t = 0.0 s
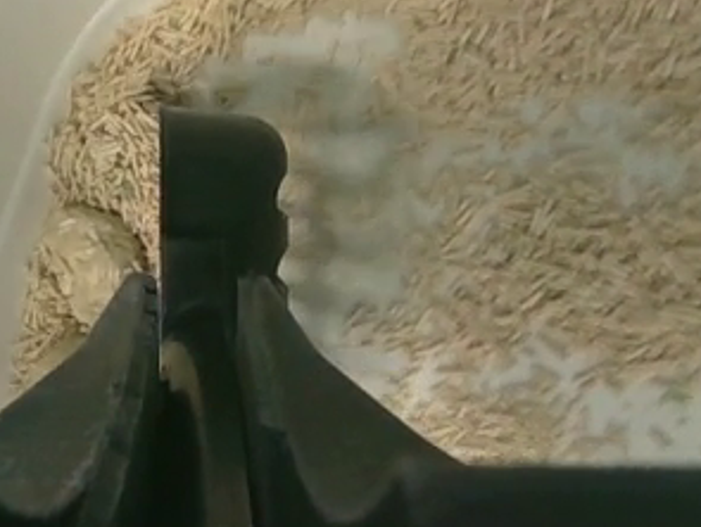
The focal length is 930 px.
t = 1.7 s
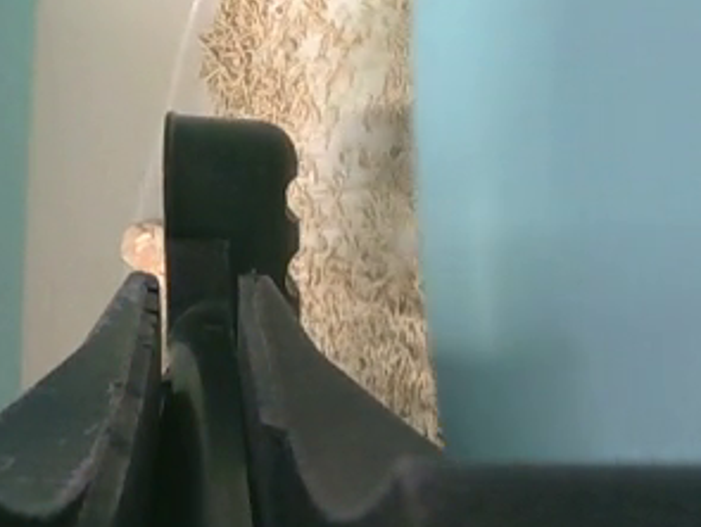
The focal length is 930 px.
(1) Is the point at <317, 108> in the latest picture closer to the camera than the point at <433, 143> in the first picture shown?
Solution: No
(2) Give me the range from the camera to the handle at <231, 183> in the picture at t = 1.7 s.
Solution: 178 mm
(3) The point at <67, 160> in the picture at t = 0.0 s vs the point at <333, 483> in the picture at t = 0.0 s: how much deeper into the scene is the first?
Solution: 195 mm
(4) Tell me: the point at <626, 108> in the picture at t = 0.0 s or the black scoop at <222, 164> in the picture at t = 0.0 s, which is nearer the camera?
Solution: The black scoop at <222, 164> in the picture at t = 0.0 s
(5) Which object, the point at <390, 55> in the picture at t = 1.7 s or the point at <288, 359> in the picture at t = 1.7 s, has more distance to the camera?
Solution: The point at <390, 55> in the picture at t = 1.7 s
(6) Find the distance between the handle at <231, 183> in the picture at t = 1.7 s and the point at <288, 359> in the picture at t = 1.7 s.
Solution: 77 mm
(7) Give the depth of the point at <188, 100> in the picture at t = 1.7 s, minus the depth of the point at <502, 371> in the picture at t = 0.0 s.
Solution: 169 mm
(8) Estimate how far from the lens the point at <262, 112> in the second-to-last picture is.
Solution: 249 mm
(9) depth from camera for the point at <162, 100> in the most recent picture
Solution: 399 mm
